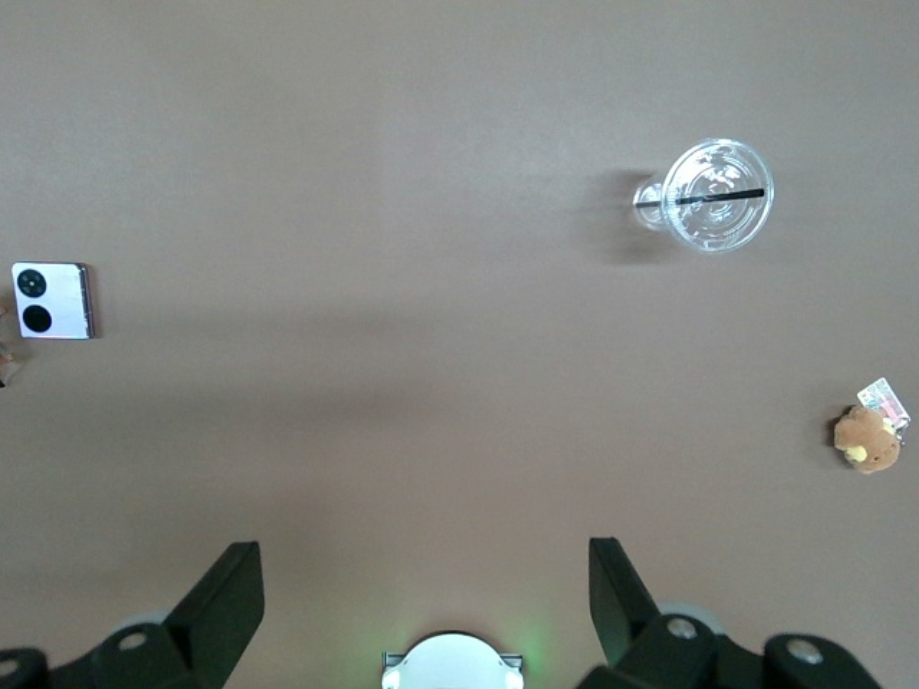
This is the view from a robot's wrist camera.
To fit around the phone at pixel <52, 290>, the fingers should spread 8.0 centimeters.
